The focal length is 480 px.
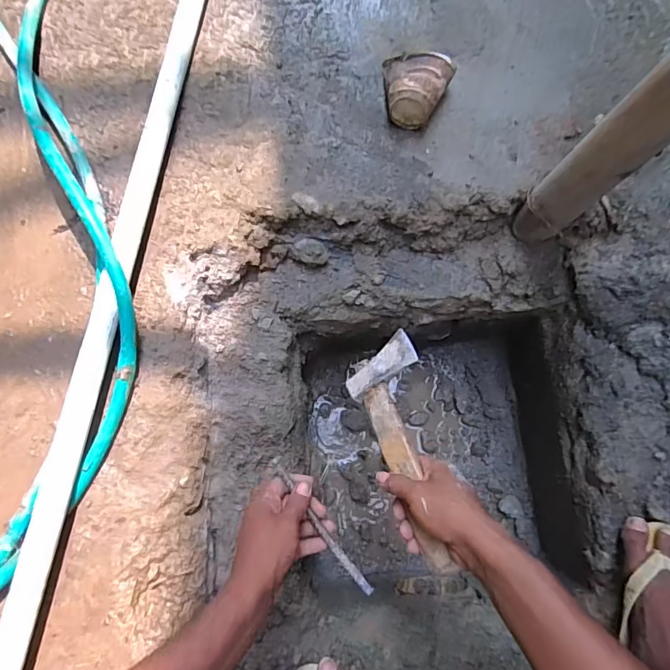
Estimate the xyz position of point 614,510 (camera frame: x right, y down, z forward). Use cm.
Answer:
(37.8, 23.7, 64.4)

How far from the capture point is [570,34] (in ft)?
2.296

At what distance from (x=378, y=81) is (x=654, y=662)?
0.796 m

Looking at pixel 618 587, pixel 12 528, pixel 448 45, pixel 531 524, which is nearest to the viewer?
pixel 12 528

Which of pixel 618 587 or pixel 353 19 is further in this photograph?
pixel 353 19

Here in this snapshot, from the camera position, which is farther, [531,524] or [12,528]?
[531,524]

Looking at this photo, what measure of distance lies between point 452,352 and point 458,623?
1.497 feet

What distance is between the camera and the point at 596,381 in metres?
0.664

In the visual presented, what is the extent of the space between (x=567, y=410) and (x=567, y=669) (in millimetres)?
403

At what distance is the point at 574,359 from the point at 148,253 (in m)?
0.615

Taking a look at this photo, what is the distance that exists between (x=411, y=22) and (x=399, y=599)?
33.73 inches

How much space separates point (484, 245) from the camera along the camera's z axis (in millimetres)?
712

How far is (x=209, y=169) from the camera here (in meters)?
0.664

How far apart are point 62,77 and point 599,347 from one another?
86.1 cm

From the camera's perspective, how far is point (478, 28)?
0.704 metres

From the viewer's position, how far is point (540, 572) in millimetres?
393

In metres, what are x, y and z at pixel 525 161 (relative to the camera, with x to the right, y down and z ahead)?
(0.264, -0.240, 0.659)

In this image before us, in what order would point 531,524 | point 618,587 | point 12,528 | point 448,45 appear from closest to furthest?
1. point 12,528
2. point 618,587
3. point 448,45
4. point 531,524

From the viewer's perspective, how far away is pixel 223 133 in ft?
2.211

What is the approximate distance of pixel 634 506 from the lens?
637mm

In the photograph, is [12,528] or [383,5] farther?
[383,5]

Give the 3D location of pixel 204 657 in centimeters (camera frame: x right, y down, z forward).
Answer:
(-10.5, 26.1, 38.5)

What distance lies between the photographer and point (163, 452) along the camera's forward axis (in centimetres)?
59.0
